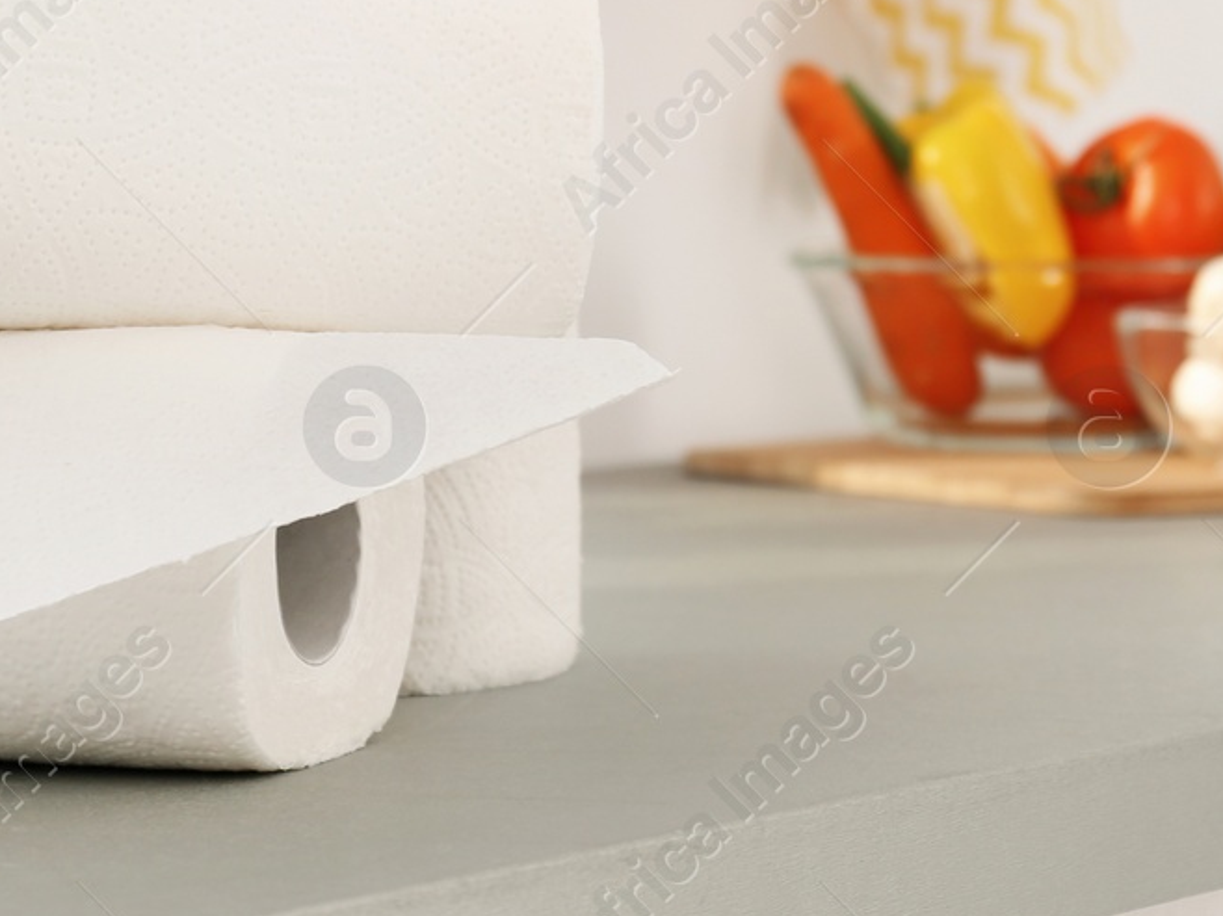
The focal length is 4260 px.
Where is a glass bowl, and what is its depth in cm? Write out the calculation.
Location: (999, 374)
Edges: (822, 320), (1158, 394)
Size in pixels = √((1158 − 822)² + (394 − 320)²) = 344 px
Real size ≈ 14.0 cm
Distance from the camera = focal length × real size ÷ size in pixels = 4260 × 14.0 ÷ 344 = 173.4 cm
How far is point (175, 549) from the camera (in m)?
1.086
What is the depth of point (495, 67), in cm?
118.3
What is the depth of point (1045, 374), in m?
1.735
